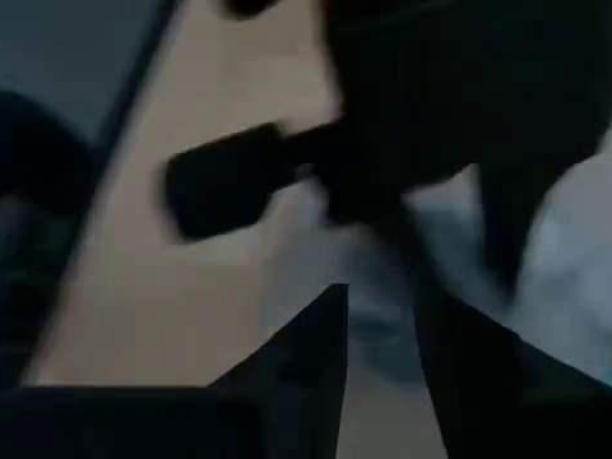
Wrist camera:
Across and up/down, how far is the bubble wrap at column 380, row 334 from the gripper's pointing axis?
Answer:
right by 1.6 centimetres / down by 10.7 centimetres
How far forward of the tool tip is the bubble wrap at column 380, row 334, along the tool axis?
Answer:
14.0 centimetres
